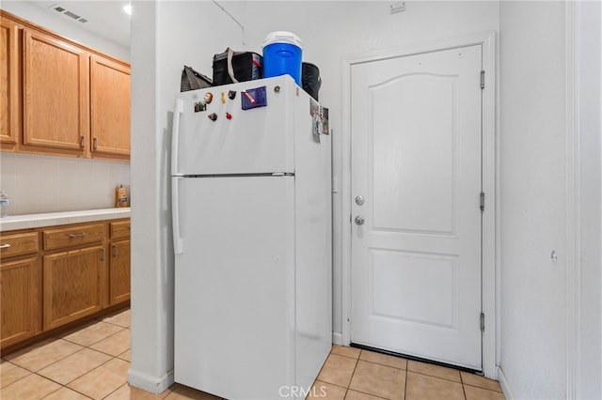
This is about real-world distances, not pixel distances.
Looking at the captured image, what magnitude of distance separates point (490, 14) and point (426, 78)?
0.48 m

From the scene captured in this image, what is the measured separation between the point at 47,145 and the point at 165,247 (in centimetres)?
168

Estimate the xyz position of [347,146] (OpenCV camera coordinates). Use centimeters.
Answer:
(34, -39, 210)

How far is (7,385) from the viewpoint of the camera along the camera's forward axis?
1.71m

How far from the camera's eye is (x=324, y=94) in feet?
7.13

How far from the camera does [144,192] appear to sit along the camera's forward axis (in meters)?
1.68

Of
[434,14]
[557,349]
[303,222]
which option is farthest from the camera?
[434,14]

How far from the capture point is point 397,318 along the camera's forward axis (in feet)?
6.57

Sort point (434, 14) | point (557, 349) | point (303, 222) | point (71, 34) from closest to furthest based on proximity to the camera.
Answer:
point (557, 349) → point (303, 222) → point (434, 14) → point (71, 34)

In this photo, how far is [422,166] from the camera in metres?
1.91

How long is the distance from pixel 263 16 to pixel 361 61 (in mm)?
972

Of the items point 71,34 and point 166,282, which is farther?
point 71,34

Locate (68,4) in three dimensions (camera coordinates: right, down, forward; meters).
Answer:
(-2.01, -1.69, 2.47)

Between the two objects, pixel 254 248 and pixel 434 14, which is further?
pixel 434 14

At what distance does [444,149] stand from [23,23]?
10.8ft

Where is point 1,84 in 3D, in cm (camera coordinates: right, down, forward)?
(-225, -87, 215)

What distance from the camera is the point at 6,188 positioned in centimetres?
238

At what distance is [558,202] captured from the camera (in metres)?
1.06

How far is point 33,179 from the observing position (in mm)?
2549

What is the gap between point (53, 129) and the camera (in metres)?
2.44

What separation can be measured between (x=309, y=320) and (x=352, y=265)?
60cm

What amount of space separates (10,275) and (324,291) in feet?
7.06

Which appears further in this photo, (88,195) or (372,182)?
(88,195)
